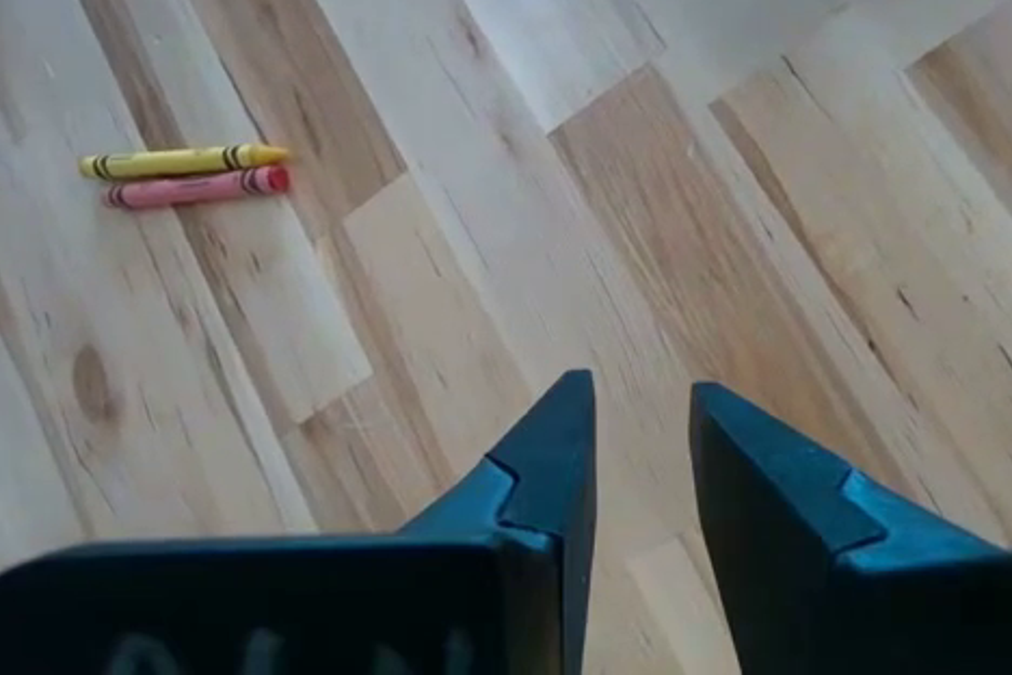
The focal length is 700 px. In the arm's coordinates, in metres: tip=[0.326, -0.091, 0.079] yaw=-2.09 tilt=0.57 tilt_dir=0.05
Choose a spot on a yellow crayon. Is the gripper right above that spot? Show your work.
Yellow crayon: at (241, 156)
Spot straight below the gripper: (736, 386)
Gap right in the image: about -0.165 m
Gap up in the image: about 0.076 m
Image right, in the arm's axes = (cos(yaw), sin(yaw)) = (cos(-2.09), sin(-2.09)) = (-0.496, -0.868)
Image up, in the arm's axes = (-sin(yaw), cos(yaw)) = (0.868, -0.496)
Move = gap right * image right + gap up * image up = -0.165 * (-0.496, -0.868) + 0.076 * (0.868, -0.496) = (0.148, 0.106) m
New position = tip + move = (0.326, -0.091) + (0.148, 0.106) = (0.474, 0.015) m
Distance to move = sqrt(0.148^2 + 0.106^2) = 0.182 m
Lined up (within 0.02 m)? 0.182 >= 0.02, so no
